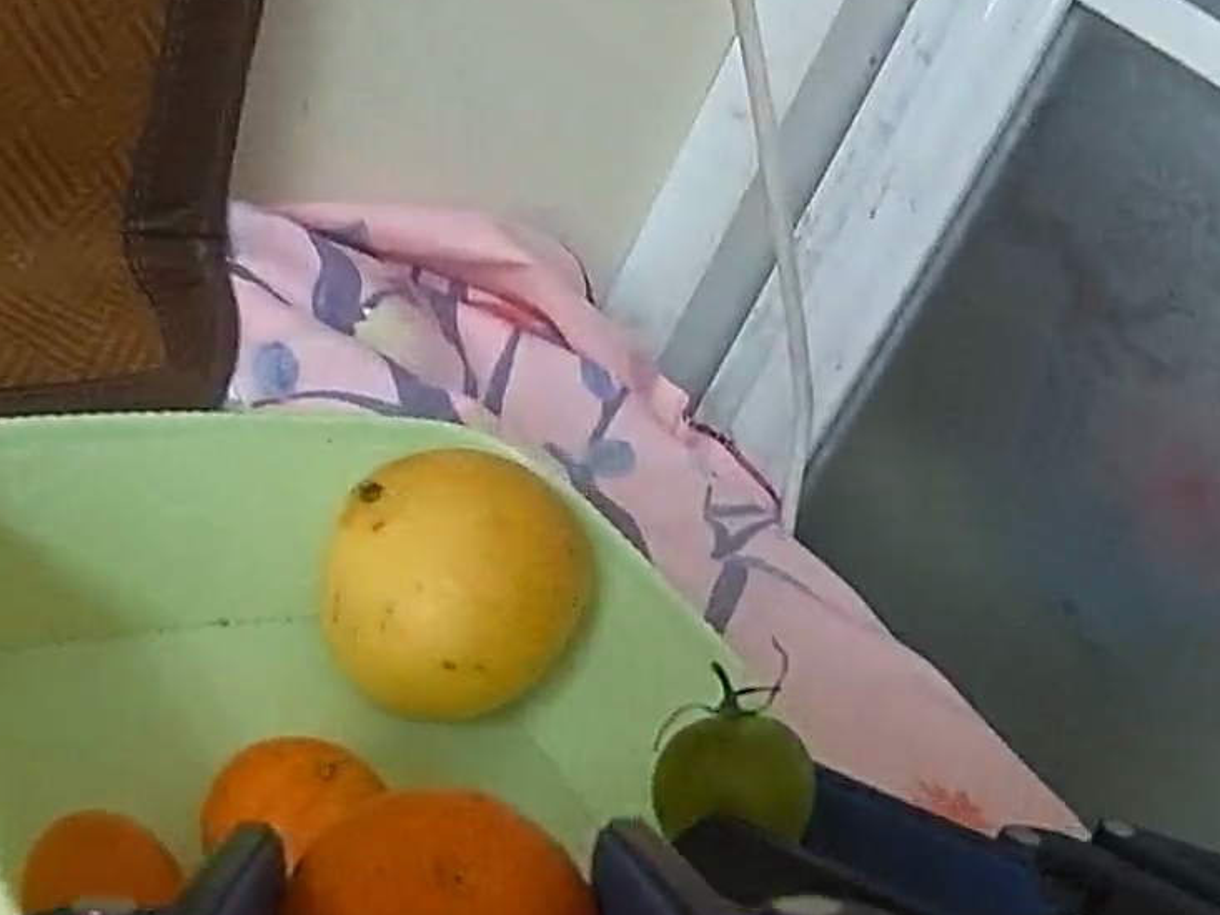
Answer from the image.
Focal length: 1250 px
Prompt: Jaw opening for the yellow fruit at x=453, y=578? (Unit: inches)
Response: 2.6 inches

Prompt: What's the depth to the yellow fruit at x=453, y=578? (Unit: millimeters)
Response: 268 millimeters

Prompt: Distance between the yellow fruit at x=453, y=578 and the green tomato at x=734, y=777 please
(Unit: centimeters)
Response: 8.6 centimeters

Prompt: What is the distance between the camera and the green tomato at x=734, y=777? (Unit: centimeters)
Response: 20.6 centimeters

